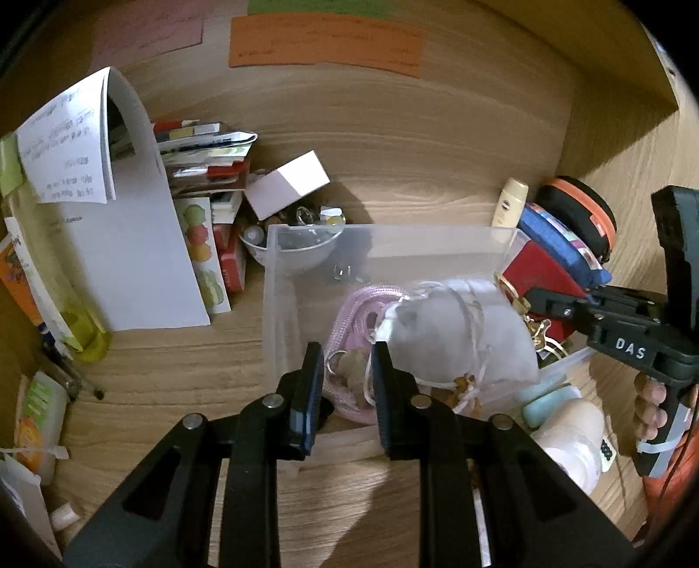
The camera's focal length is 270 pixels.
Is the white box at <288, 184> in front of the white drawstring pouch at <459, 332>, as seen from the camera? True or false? false
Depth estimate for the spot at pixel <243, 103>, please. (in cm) 21.6 cm or so.
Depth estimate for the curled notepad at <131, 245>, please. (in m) It's roughly 0.152 m from the lens.
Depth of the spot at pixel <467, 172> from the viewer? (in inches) The depth is 13.2 in.
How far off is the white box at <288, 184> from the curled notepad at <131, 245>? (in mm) Straight line: 142 mm.
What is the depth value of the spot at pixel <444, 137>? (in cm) 29.5 cm or so.
